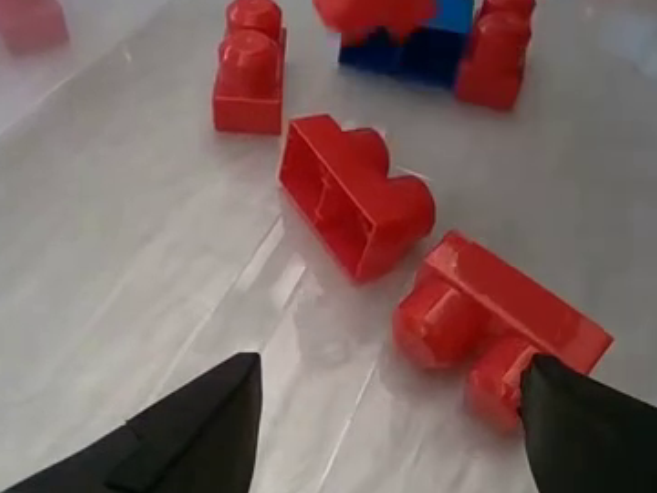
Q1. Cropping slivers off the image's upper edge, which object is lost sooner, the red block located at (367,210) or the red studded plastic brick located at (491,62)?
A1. The red studded plastic brick

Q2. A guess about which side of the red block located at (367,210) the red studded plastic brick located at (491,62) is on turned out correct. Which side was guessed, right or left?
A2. Right

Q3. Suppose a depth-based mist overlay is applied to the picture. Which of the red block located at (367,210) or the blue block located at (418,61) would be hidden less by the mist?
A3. The red block

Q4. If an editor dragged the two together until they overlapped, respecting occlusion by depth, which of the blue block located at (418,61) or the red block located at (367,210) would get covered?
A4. The blue block

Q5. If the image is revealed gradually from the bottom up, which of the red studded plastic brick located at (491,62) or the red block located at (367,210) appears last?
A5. The red studded plastic brick

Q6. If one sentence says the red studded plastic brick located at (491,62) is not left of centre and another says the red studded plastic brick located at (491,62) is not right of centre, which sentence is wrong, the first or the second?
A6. The second

